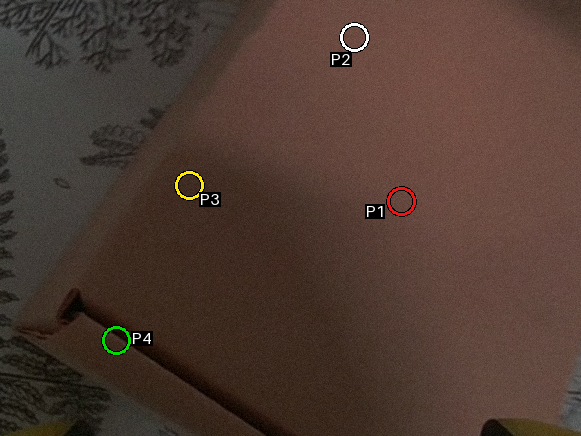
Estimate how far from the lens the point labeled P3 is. About 9.8 cm
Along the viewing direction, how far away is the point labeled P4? About 8.8 cm
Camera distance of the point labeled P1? About 12.0 cm
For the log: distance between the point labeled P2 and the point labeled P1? About 3.3 cm
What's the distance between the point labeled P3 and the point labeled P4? About 2.6 cm
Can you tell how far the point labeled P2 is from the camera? About 12.1 cm
